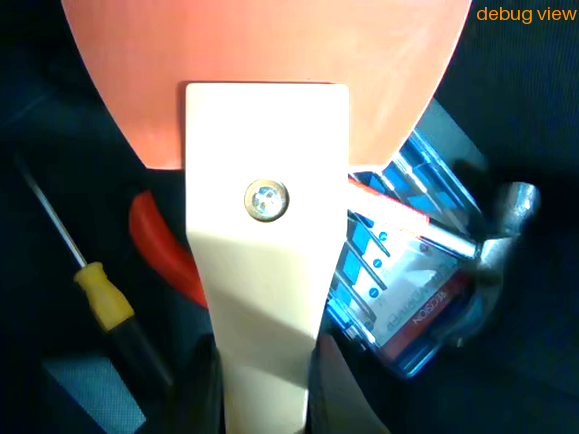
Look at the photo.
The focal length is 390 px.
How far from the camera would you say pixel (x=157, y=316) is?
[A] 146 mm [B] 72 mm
[A] 146 mm

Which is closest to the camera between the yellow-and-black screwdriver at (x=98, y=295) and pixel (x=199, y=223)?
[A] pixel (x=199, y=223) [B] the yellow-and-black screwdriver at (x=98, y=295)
[A] pixel (x=199, y=223)

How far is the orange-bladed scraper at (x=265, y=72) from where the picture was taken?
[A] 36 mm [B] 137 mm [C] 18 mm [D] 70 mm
[D] 70 mm

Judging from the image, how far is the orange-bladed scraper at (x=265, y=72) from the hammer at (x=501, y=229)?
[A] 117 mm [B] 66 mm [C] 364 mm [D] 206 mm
[A] 117 mm

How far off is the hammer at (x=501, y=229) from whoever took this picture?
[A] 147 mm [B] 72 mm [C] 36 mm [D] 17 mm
[A] 147 mm

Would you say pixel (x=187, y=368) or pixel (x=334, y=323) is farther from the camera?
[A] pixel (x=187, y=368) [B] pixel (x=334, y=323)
[B] pixel (x=334, y=323)

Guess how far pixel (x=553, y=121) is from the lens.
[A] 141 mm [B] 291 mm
[A] 141 mm

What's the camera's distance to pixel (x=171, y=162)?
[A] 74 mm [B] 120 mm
[A] 74 mm

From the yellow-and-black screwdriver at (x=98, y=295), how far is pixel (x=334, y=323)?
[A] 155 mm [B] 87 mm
[B] 87 mm

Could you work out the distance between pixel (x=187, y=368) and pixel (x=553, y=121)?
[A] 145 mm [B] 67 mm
[A] 145 mm

